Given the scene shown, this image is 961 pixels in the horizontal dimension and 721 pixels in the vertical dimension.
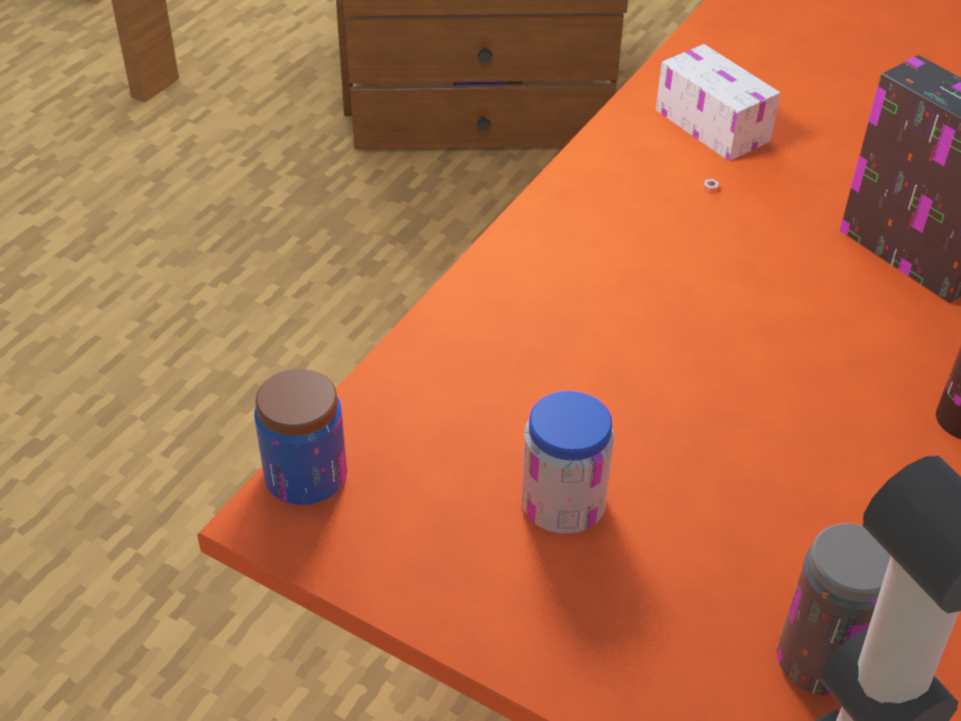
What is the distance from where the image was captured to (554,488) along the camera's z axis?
3.818ft

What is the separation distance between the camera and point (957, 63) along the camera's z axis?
1792 mm

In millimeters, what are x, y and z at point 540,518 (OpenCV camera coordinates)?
(55, 145, 1203)

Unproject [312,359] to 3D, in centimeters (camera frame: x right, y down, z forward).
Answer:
(-28.6, -0.2, 224.0)

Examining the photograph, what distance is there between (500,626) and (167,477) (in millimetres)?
1043

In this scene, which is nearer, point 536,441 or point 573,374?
point 536,441

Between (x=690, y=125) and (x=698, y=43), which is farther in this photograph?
(x=698, y=43)

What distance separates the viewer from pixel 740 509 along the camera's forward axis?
123.6 centimetres

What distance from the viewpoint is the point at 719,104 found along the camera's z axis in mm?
1596

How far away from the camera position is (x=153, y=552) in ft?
6.39

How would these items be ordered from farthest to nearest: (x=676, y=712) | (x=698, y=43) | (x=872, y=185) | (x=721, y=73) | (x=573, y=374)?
1. (x=698, y=43)
2. (x=721, y=73)
3. (x=872, y=185)
4. (x=573, y=374)
5. (x=676, y=712)

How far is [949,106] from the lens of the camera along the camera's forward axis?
133.8cm

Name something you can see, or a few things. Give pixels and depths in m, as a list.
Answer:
- box (717, 101): 1.596 m

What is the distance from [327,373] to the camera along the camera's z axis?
221.7 centimetres

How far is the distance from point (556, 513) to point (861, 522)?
0.952ft

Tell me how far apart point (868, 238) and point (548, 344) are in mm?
406

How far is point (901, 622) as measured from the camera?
84.9cm

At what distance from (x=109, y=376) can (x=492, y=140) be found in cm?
91.1
